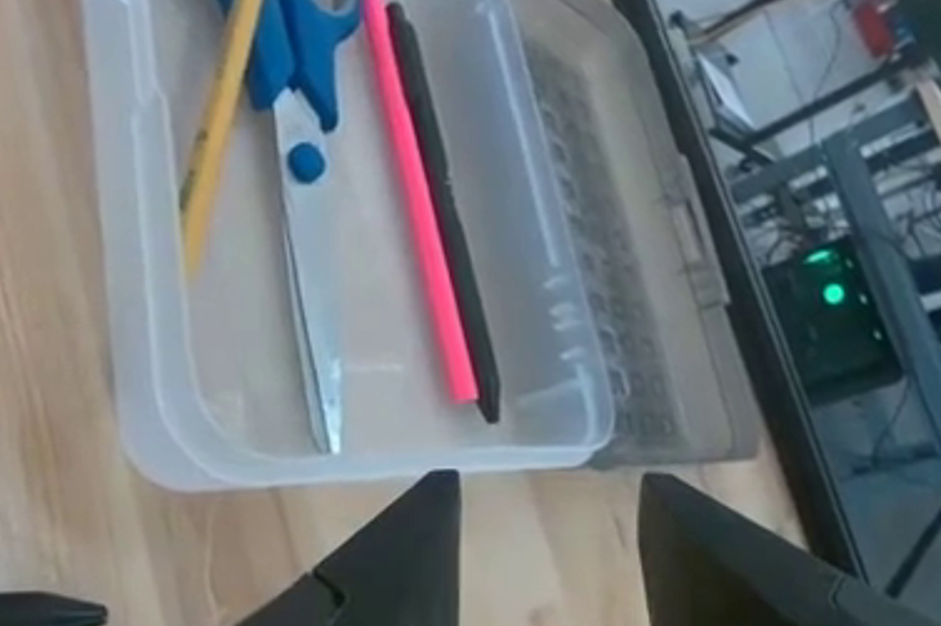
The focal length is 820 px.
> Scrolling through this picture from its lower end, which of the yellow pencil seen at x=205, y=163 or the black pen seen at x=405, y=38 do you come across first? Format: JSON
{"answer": "the yellow pencil"}
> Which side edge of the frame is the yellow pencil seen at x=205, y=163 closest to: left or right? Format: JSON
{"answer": "left"}
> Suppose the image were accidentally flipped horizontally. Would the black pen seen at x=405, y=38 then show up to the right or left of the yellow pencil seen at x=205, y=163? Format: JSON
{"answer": "left"}
